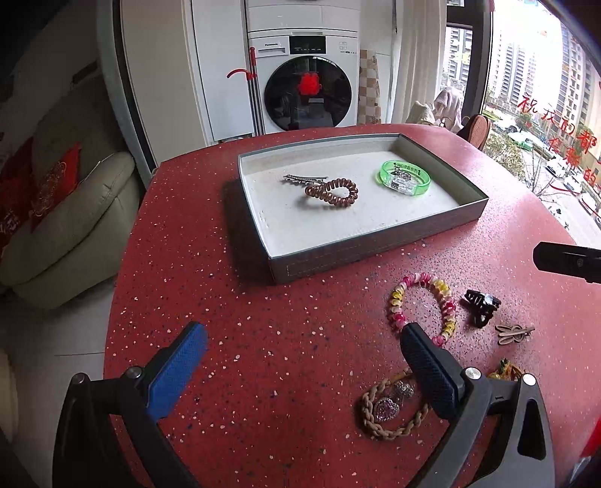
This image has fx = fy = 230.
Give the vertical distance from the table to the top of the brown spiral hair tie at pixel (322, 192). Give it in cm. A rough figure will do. Its top is 3 centimeters up.
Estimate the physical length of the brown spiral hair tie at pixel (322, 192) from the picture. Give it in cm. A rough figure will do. around 6 centimeters
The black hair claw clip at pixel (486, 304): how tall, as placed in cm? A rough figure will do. It's 2 centimeters tall.
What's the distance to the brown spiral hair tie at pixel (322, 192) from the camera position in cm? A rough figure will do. Its depth is about 26 centimeters.
